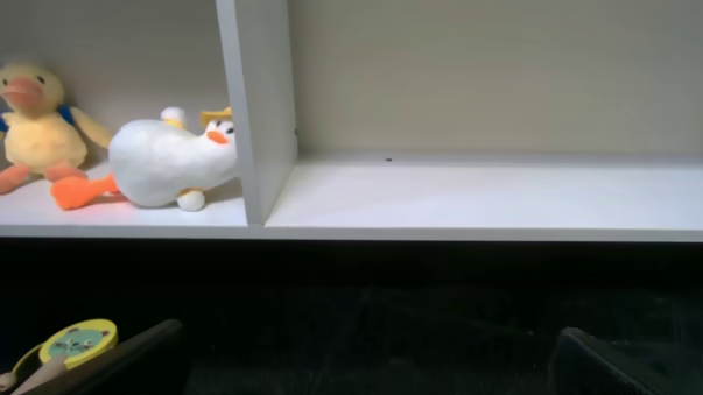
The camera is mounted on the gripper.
Prompt: What is the current distance between the fingertips and the white plush duck @ <171, 163>, in inches? Answer in JSON.
Response: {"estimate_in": 11.5}

Prompt: 7.4 in forward along the gripper axis — would that still leave it short of the yellow duck @ <44, 146>? Answer in JSON.
Response: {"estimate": true}

Prompt: Sideways, where's the yellow duck @ <44, 146> compared to the fingertips, in inches? Answer in JSON. Use signs: + is left.
Response: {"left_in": 13.0}

